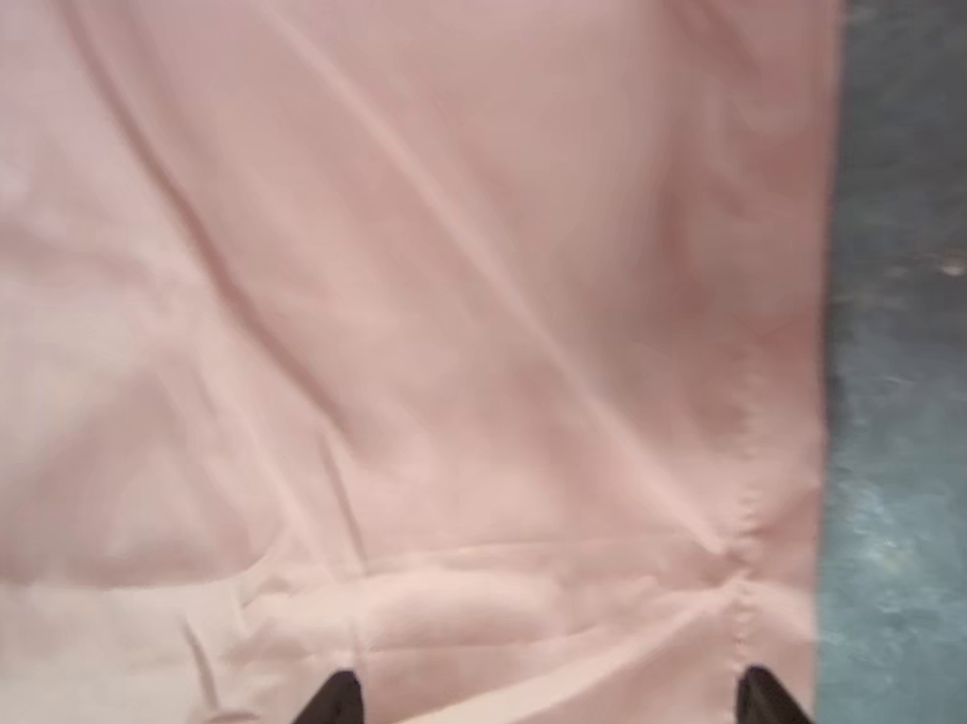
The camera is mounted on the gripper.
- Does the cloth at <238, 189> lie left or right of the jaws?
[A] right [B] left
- B
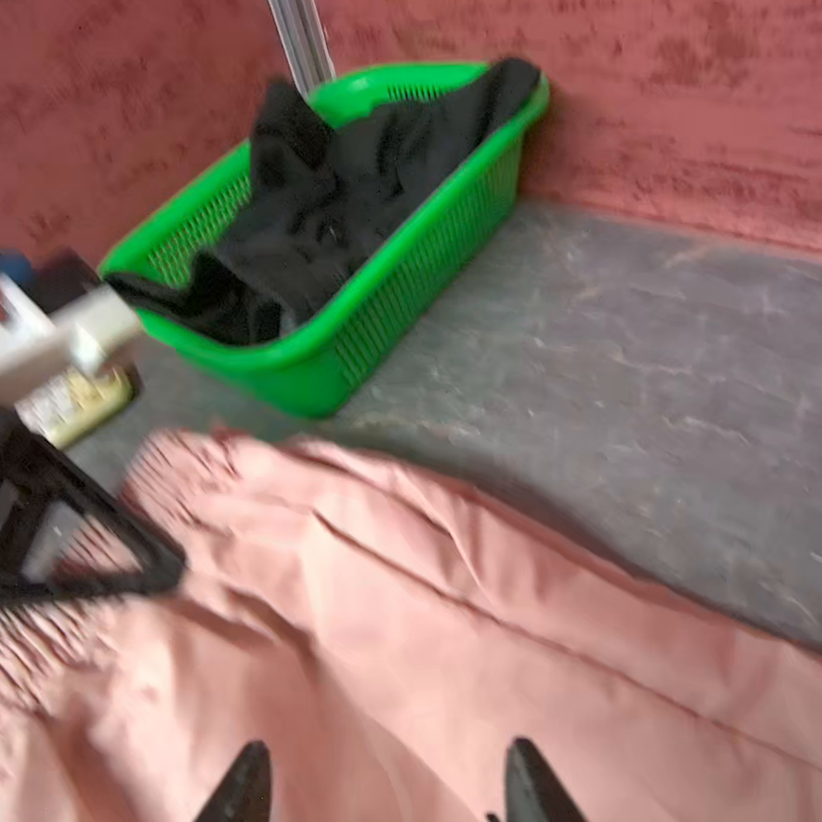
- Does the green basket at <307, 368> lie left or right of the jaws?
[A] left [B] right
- A
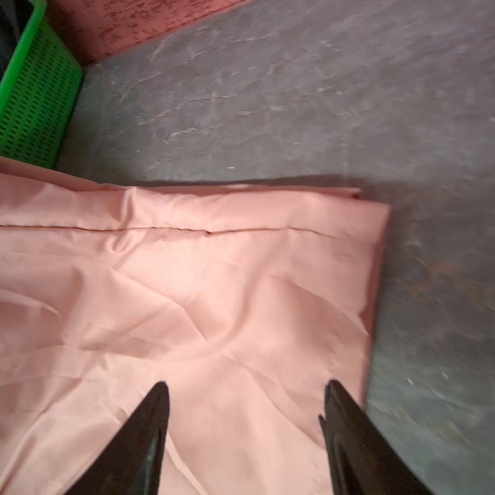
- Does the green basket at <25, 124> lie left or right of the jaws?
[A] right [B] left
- B
